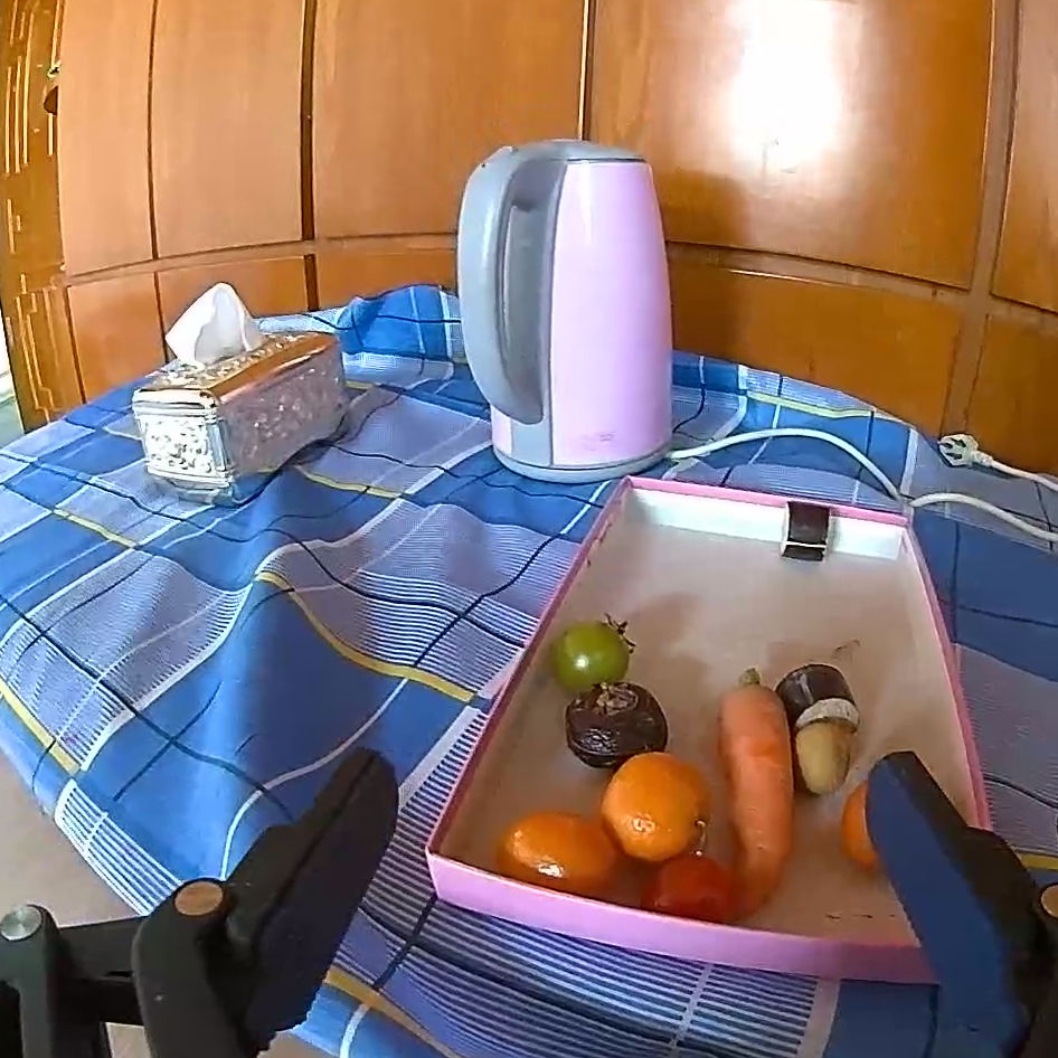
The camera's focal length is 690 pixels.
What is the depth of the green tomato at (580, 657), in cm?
29.8
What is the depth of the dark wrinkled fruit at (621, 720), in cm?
27.2
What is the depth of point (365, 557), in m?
0.41
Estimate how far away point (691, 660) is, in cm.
32.7
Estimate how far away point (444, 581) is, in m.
0.37
